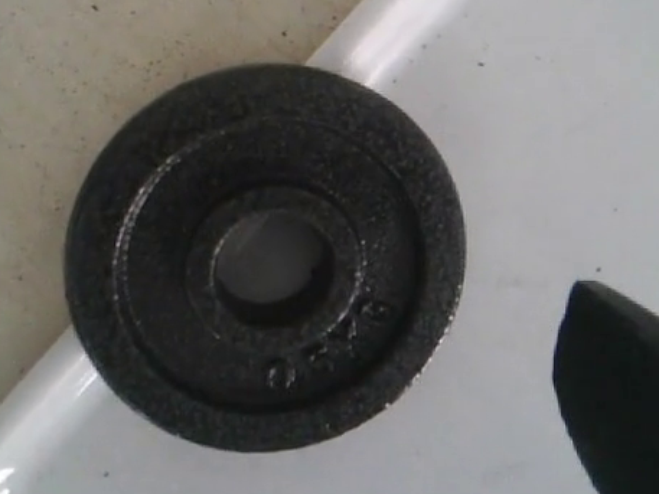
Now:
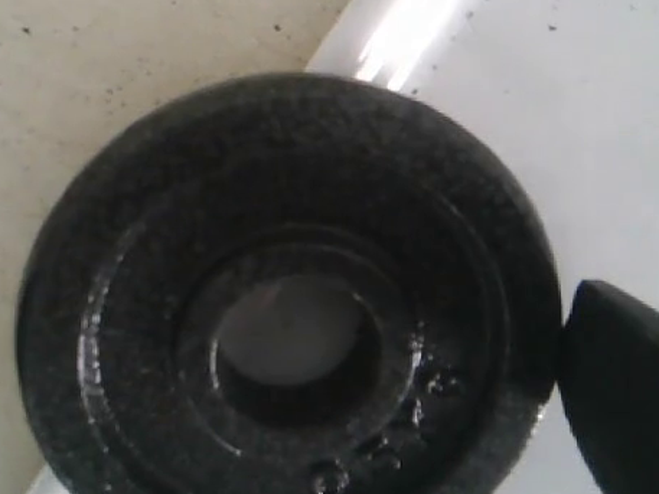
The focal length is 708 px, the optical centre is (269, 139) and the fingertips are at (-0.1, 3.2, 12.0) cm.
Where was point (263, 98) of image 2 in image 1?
[279, 77]
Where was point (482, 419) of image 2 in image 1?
[398, 340]
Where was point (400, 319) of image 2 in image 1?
[350, 253]
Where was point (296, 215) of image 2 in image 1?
[288, 166]
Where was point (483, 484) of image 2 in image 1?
[393, 389]
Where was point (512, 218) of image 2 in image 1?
[438, 189]
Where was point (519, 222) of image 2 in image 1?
[443, 193]
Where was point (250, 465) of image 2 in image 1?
[224, 351]
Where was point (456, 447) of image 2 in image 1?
[376, 358]
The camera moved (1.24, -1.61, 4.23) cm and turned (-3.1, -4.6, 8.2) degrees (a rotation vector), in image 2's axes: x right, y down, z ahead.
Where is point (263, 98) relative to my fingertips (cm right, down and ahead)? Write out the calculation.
In image 1: (279, 77)
Lens distortion: small
Corrected for the turn = (279, 77) rotated by (3.1, 4.6, -8.2) degrees = (324, 33)
Parallax in y = 33 − 98 = -65 px
Pixels from centre = 33 − 139 = -106 px
Depth = (focal length × move down − pixels from centre × move ahead) ÷ parallax = (708 × (-1.61) − (-106) × 4.23) ÷ (-65) = (-1139.88 − (-448.38)) ÷ (-65) = -691.5 ÷ (-65) = 10.6 cm
Right of the camera = (x − centre x) × depth ÷ focal length = (263 − 269) × 10.6 ÷ 708 = -0.1 cm
Down from the camera = (y − centre y) × depth ÷ focal length = (98 − 139) × 10.6 ÷ 708 = -0.6 cm
Offset = (right, down, depth) − fingertips = (-0.1, -0.6, 10.6) − (-0.1, 3.2, 12.0) = (0.0, -3.8, -1.4) cm
Between the fingers? no
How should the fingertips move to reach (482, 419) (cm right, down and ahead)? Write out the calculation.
In image 1: (398, 340)
Lens distortion: small
Corrected for the turn = (398, 340) rotated by (3.1, 4.6, -8.2) degrees = (480, 278)
Parallax in y = 278 − 419 = -141 px
Pixels from centre = 278 − 139 = 139 px
Depth = (focal length × move down − pixels from centre × move ahead) ÷ parallax = (708 × (-1.61) − 139 × 4.23) ÷ (-141) = (-1139.88 − 587.97) ÷ (-141) = -1727.85 ÷ (-141) = 12.3 cm
Right of the camera = (x − centre x) × depth ÷ focal length = (482 − 269) × 12.3 ÷ 708 = 3.7 cm
Down from the camera = (y − centre y) × depth ÷ focal length = (419 − 139) × 12.3 ÷ 708 = 4.9 cm
Offset = (right, down, depth) − fingertips = (3.7, 4.9, 12.3) − (-0.1, 3.2, 12.0) = (3.8, 1.7, 0.3) cm
Between the fingers? maybe
